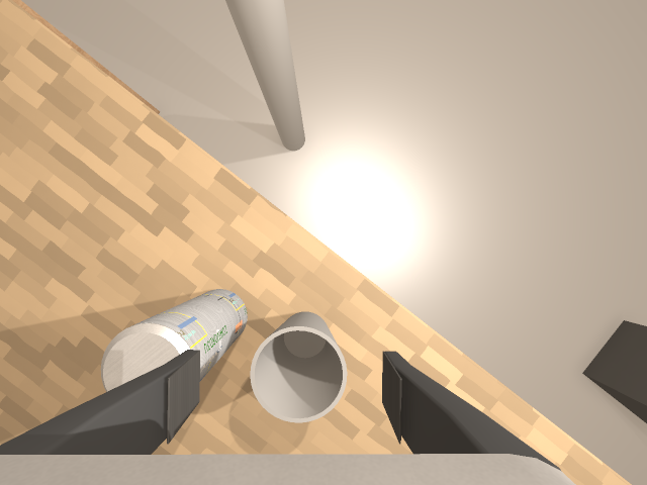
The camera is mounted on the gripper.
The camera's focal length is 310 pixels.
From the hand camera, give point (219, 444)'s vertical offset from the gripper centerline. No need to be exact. 14 cm down
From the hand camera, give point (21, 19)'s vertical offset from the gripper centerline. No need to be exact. 28 cm up
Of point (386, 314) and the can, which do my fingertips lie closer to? The can
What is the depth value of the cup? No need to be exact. ~28 cm
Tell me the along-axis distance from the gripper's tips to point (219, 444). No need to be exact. ~17 cm
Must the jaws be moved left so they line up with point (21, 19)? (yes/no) Yes
